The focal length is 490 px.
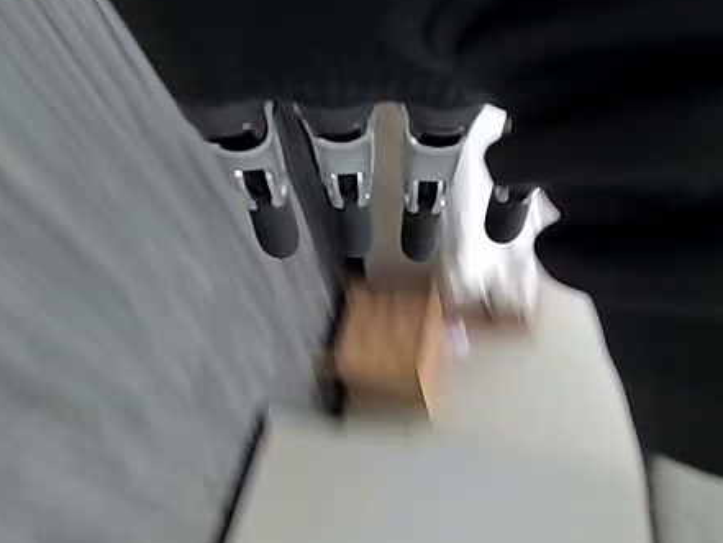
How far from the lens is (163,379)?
1.31m

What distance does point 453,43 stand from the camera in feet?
0.22

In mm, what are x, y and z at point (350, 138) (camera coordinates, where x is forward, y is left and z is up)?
(139, 3, 36)

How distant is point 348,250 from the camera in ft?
0.67

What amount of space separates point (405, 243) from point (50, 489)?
3.926 ft

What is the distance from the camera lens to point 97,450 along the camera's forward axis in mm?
1149

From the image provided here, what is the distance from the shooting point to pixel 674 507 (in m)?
0.10

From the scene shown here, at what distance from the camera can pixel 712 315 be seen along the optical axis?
6.5 cm

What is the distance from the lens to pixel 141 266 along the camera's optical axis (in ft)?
4.07

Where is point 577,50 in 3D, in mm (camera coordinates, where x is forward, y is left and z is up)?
(59, -25, 26)

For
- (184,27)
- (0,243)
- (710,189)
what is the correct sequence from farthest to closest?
1. (0,243)
2. (184,27)
3. (710,189)

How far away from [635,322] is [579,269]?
0.01 meters

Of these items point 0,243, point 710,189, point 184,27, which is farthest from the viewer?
point 0,243

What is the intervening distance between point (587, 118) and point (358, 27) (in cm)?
3.4

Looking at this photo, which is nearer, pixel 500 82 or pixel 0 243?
pixel 500 82

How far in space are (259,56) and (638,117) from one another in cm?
5.6

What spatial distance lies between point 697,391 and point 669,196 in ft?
0.11

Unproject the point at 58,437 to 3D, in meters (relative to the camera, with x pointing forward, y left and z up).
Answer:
(1.062, 0.650, -0.357)

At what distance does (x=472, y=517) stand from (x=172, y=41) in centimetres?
148.1

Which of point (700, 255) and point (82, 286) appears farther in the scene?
point (82, 286)

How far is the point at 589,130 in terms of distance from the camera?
61 millimetres

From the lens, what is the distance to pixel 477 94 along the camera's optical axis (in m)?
0.08

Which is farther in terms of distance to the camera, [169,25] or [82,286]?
[82,286]
